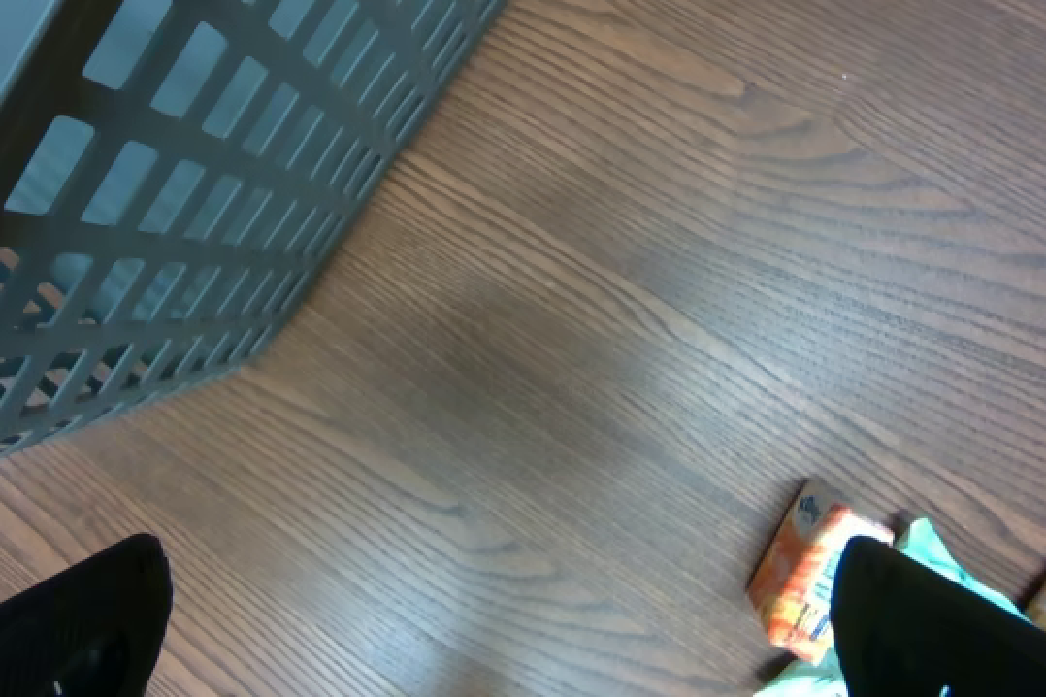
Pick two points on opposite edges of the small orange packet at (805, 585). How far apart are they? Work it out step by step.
Real span ~ 7.4 cm
Endpoints: (771, 643), (850, 509)
Span in pixels = sqrt((850 - 771)**2 + (643 - 509)**2) = 156 px
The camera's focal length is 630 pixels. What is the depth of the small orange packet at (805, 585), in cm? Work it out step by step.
Depth = focal length * real span / span in pixels = 630 * 7.4 / 156 = 29.9 cm
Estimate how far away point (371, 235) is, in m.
0.377
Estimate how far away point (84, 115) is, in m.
0.143
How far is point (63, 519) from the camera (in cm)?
42.3
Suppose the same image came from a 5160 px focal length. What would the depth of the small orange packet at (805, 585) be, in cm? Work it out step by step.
Depth = focal length * real span / span in pixels = 5160 * 7.4 / 156 = 244.8 cm
